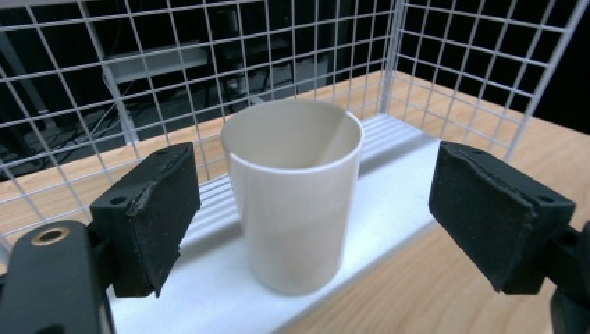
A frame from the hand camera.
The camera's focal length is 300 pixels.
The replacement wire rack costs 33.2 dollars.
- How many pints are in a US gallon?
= 8 pints
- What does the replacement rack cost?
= 33.2 dollars
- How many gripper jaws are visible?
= Two
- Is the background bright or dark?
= Mostly dark
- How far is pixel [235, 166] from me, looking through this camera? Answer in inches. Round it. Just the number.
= 5
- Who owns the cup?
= Can't tell from the photo
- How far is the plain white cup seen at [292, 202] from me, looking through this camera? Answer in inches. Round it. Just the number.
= 5
